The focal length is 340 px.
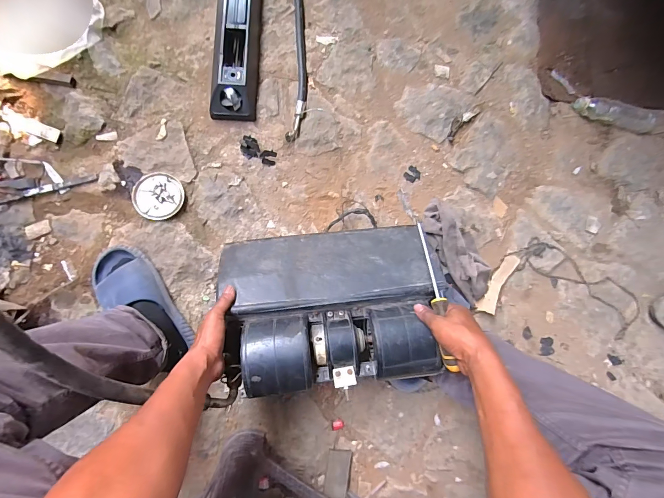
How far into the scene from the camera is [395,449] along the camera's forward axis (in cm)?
72.9

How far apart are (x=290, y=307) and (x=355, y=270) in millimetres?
128

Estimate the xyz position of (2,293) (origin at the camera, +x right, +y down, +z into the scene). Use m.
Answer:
(-0.667, 0.090, 0.691)

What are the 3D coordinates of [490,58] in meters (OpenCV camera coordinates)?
(0.410, -0.492, 0.881)

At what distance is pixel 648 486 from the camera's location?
32.0 centimetres

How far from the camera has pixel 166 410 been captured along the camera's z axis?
0.374 meters

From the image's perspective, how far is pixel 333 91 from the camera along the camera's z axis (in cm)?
83.6

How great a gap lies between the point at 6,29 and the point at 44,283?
20.69 inches

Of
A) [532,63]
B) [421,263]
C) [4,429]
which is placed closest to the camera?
[4,429]

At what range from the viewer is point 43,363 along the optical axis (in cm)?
34.0

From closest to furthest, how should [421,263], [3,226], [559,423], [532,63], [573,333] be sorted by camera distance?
[559,423] < [421,263] < [3,226] < [573,333] < [532,63]

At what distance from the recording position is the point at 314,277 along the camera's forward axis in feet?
1.936

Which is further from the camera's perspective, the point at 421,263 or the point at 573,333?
the point at 573,333

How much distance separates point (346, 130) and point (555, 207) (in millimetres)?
551

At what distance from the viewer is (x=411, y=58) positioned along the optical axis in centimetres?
86.3

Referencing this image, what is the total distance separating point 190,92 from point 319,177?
1.180 ft

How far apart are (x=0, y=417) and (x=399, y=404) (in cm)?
64.2

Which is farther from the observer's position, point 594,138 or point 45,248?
point 594,138

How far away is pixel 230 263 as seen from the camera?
0.612 m

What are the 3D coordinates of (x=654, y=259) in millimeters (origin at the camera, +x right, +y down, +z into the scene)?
(810, 26, 857)

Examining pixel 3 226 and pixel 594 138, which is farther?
pixel 594 138

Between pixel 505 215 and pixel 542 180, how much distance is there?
0.445ft

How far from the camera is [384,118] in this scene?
2.762ft
